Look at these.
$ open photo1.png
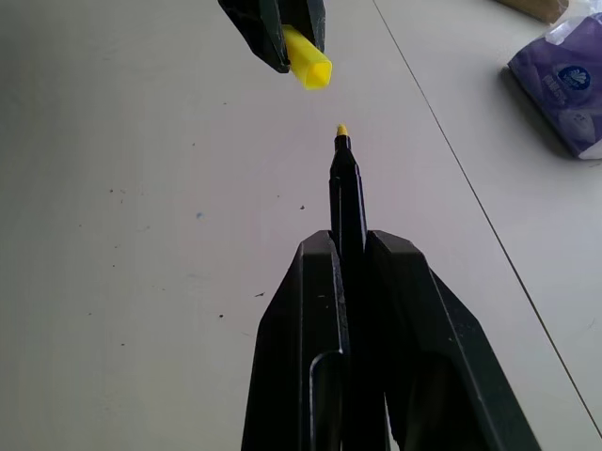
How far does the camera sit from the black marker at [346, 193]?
9.9 cm.

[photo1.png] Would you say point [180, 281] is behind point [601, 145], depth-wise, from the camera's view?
No.

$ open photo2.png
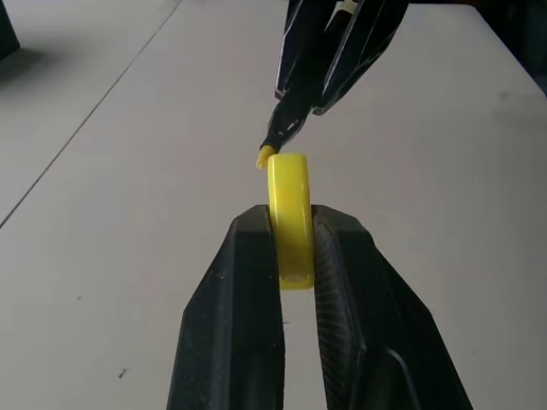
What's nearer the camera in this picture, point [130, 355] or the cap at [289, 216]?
The cap at [289, 216].

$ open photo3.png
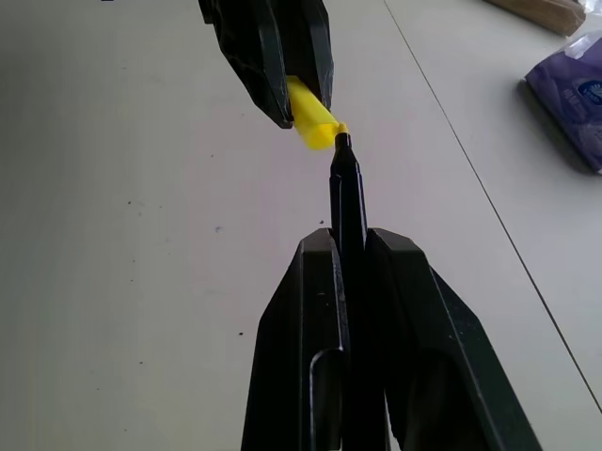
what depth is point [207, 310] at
19.7 cm.

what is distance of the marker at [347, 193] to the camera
9.8 cm.

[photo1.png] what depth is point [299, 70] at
13.5 cm.

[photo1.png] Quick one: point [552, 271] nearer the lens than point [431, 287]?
No.

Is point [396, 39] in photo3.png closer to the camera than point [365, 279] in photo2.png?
No.

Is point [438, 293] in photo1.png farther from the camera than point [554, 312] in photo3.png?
No.

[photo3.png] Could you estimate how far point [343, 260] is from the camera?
8.5 cm.

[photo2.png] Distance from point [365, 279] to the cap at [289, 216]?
2.8 cm.

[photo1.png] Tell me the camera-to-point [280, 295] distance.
7.1 cm.

